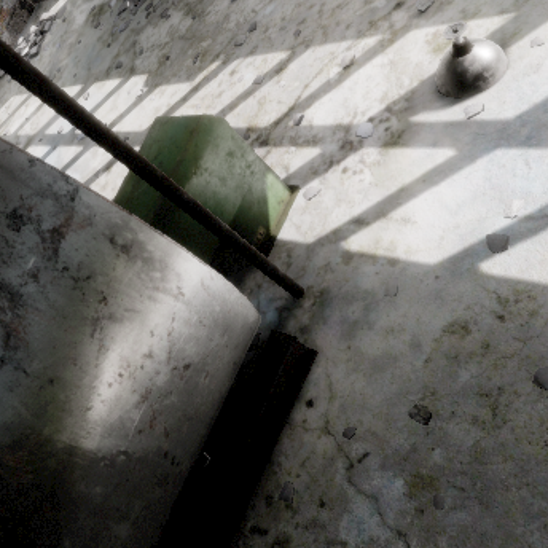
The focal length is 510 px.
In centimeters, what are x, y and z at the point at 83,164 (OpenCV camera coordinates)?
(-316, -173, 877)

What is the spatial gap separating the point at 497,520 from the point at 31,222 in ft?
10.2

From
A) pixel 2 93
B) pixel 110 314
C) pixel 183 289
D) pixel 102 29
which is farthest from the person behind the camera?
pixel 2 93

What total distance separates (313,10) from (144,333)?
18.0 feet

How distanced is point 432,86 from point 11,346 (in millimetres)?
4297

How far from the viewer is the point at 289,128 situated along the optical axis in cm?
598

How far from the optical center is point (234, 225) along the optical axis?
4.96 m

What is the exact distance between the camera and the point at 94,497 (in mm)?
2573

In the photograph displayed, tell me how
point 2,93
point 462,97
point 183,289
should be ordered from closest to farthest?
point 183,289, point 462,97, point 2,93

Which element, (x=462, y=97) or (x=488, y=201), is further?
(x=462, y=97)

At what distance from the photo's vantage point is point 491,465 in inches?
124

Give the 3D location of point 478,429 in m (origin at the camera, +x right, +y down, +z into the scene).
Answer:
(1.37, 1.06, 3.32)

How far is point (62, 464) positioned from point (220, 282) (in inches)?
51.0

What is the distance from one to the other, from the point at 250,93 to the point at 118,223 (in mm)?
4689

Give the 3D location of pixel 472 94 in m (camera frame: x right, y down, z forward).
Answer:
(1.69, -1.49, 4.66)

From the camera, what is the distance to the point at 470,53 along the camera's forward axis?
455 cm

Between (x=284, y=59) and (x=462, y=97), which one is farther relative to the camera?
(x=284, y=59)

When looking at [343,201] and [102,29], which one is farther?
[102,29]

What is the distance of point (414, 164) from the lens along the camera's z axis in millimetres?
4699

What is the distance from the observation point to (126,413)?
8.66 feet

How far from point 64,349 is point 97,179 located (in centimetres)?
637

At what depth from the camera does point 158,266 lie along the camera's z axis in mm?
2665

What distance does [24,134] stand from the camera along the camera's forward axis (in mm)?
11112
